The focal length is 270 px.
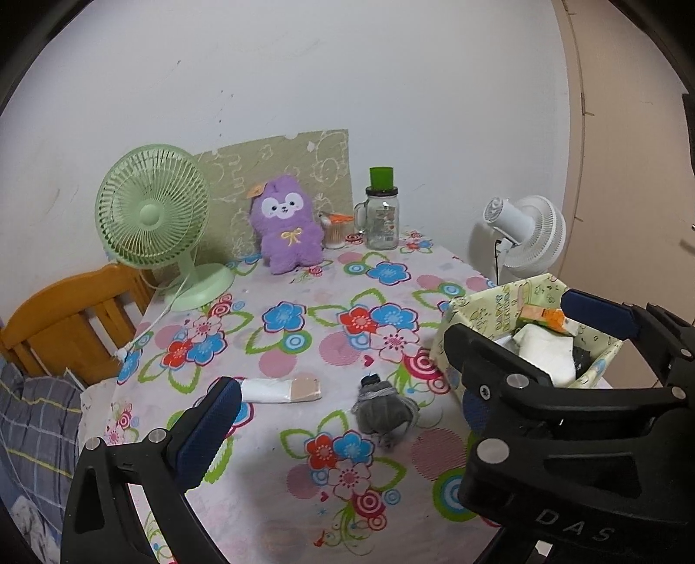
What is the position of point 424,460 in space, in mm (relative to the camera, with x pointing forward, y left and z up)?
(223, -72, -154)

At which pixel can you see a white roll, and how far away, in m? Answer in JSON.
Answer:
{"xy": [282, 391], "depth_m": 0.290}

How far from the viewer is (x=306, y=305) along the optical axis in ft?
1.473

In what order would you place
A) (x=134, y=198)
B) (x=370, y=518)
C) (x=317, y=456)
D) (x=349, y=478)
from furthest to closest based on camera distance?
1. (x=134, y=198)
2. (x=317, y=456)
3. (x=349, y=478)
4. (x=370, y=518)

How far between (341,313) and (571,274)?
1.209 meters

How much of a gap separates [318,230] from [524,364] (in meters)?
0.536

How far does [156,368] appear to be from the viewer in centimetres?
33.4

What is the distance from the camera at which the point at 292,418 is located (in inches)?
10.78

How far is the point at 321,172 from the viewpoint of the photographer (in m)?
0.596

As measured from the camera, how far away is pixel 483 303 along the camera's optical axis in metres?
0.274

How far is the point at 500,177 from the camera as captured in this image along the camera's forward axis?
2.526 feet

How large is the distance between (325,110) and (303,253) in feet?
1.171

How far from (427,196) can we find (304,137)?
39.6 centimetres

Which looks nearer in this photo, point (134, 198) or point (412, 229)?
point (134, 198)

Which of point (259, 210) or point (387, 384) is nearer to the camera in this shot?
point (387, 384)

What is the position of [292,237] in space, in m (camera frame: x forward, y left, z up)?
(0.523, 0.118, 0.133)

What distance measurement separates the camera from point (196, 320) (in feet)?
1.425

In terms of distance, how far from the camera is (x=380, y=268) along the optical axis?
1.760 feet
